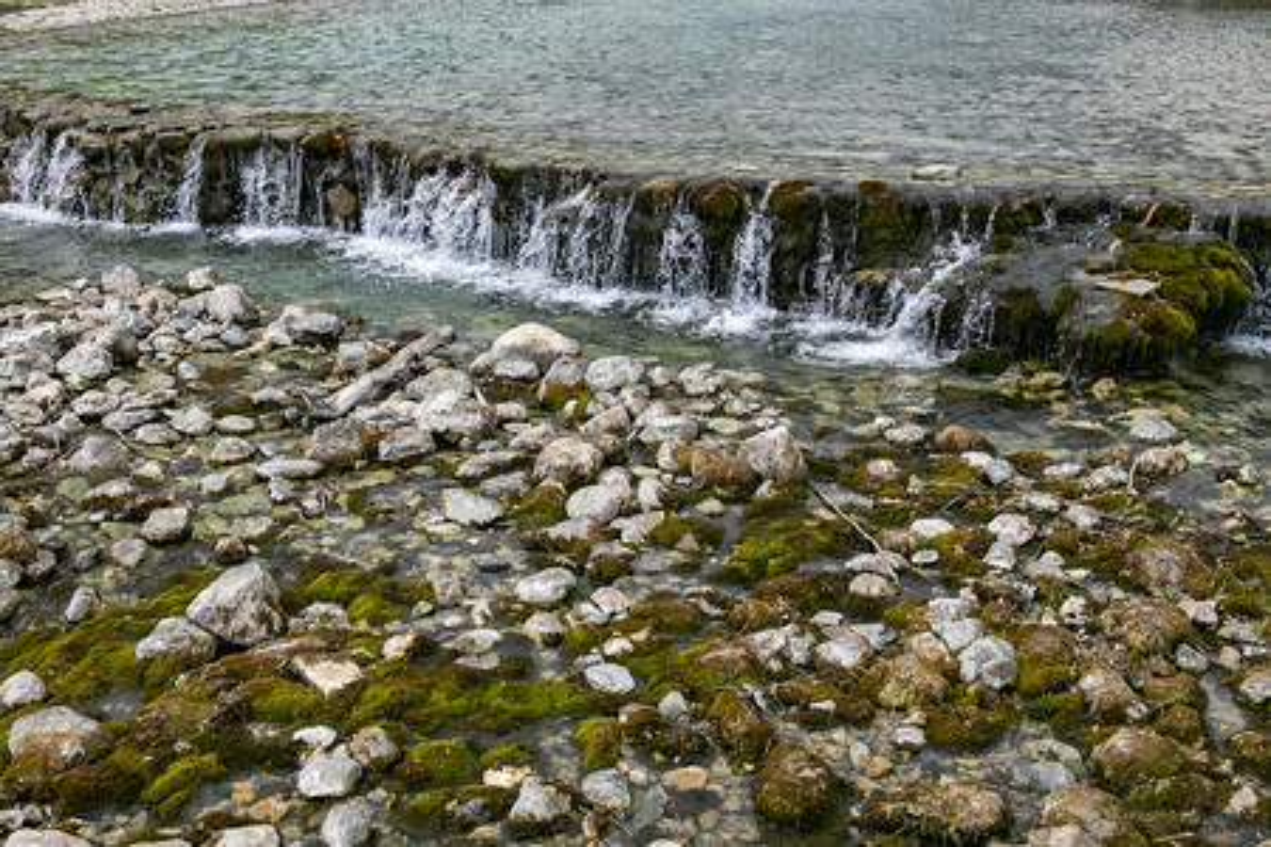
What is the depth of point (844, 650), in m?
5.648
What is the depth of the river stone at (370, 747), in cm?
494.9
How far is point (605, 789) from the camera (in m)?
4.719
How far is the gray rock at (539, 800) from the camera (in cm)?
455.5
